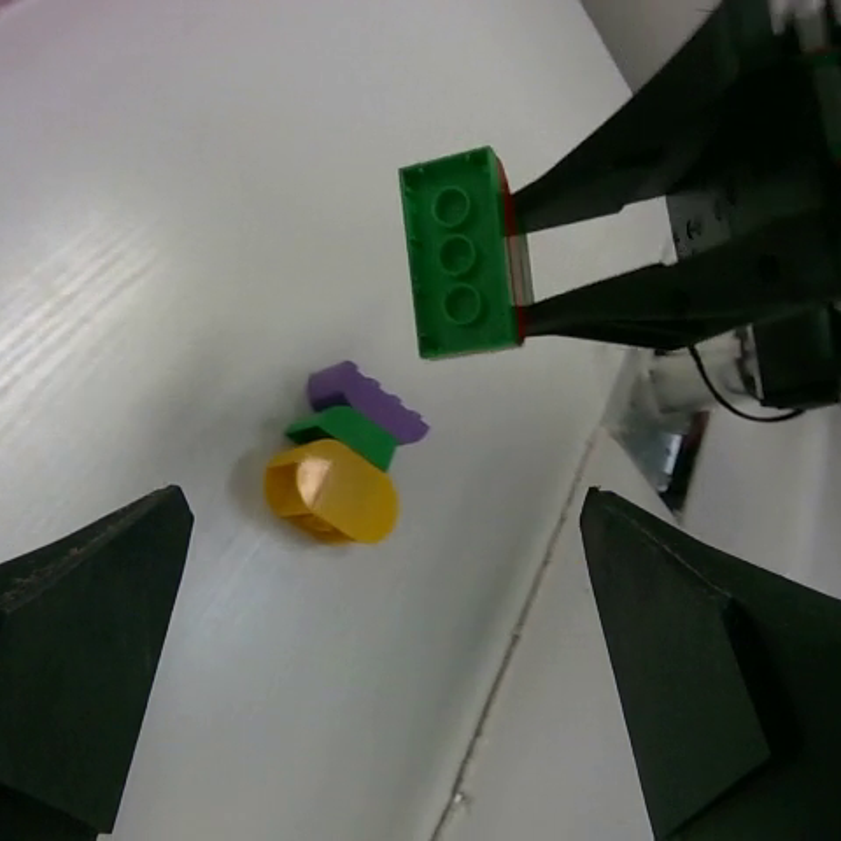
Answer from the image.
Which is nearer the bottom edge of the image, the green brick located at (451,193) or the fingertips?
the fingertips

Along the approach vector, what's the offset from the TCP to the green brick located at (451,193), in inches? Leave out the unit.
4.4

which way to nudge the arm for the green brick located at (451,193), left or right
right

